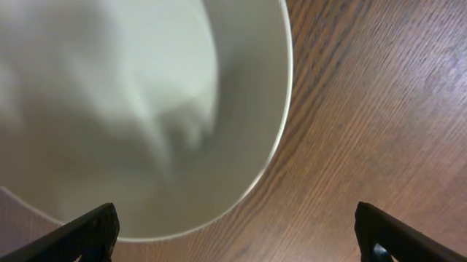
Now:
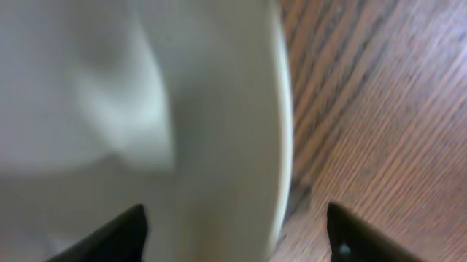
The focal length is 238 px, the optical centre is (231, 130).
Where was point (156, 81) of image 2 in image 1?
[211, 61]
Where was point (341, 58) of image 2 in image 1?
[323, 52]
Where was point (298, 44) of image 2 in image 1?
[299, 43]
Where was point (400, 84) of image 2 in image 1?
[358, 69]
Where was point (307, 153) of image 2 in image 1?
[302, 112]
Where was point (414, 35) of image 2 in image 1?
[364, 40]
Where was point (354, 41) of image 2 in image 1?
[331, 42]
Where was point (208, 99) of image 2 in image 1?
[242, 74]
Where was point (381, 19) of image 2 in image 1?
[346, 30]
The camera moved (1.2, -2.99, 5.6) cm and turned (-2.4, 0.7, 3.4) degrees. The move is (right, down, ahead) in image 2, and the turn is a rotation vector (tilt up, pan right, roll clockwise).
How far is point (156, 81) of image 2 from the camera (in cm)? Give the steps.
Same point in image 1: (211, 61)
Lens distortion: small
With the camera's turn undone = (211, 61) rotated by (2.4, -0.7, -3.4) degrees = (203, 51)
Parallax in x = 203 - 156 = 47 px
Pixels from centre = 203 - 231 = -28 px
Depth = (focal length · move right - pixels from centre · move ahead) / parallax = (238 · 1.2 - (-28) · 5.6) / 47 = (285.6 - (-156.8)) / 47 = 442.4 / 47 = 9.4 cm
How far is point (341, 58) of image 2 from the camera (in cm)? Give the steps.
Same point in image 1: (323, 52)
Lens distortion: small
With the camera's turn undone = (323, 52) rotated by (2.4, -0.7, -3.4) degrees = (316, 36)
Parallax in x = 316 - 341 = -25 px
Pixels from centre = 316 - 231 = 85 px
Depth = (focal length · move right - pixels from centre · move ahead) / parallax = (238 · 1.2 - 85 · 5.6) / (-25) = (285.6 - 476) / (-25) = -190.4 / (-25) = 7.6 cm
